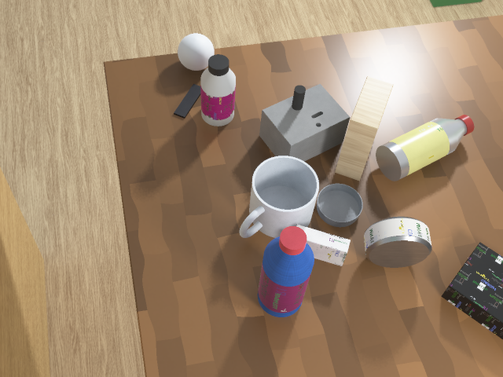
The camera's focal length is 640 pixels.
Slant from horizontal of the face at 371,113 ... 0 degrees
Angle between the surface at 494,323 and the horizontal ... 90 degrees
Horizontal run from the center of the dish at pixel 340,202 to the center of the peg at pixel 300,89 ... 5.9 in
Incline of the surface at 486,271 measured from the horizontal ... 0 degrees
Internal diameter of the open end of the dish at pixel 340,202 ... 2.5 in
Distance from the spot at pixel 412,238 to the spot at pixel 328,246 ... 4.2 in
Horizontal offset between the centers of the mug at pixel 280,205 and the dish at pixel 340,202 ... 3.3 in
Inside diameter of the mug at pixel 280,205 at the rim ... 3.3 in
